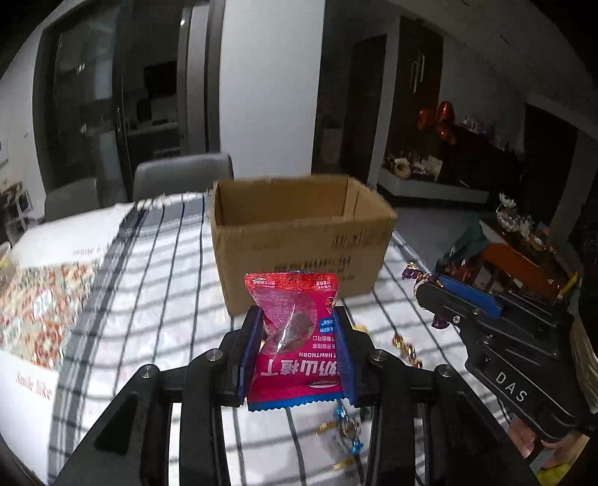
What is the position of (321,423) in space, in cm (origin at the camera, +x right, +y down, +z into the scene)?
(2.8, 19.3, 20.9)

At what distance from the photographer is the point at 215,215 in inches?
10.14

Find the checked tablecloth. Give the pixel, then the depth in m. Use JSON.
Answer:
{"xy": [161, 269], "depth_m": 0.388}

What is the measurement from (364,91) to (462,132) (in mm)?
1410

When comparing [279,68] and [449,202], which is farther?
[449,202]

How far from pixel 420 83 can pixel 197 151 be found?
94.50 inches

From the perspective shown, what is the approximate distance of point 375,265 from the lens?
326 millimetres

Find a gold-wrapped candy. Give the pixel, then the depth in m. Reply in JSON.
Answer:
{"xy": [406, 346], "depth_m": 0.277}

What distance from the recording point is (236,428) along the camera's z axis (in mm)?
197

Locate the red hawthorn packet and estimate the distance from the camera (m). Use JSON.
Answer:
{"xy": [295, 337], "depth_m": 0.106}

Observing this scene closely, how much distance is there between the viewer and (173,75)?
2.226 m

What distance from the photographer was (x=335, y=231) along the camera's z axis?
0.868 ft

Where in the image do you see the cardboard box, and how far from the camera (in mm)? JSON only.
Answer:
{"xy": [299, 239], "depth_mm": 259}

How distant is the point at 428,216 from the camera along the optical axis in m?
2.311

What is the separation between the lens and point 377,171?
2.536 meters

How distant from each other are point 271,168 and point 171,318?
51.52 inches

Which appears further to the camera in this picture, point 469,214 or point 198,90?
point 469,214

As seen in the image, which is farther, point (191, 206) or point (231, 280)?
point (191, 206)

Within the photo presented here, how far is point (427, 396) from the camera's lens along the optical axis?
0.062 meters

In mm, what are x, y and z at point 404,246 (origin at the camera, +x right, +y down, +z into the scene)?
(250, -18, 491)

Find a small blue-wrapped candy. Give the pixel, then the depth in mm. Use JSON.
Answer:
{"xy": [346, 419], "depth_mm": 204}

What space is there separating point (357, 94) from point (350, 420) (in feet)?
11.660
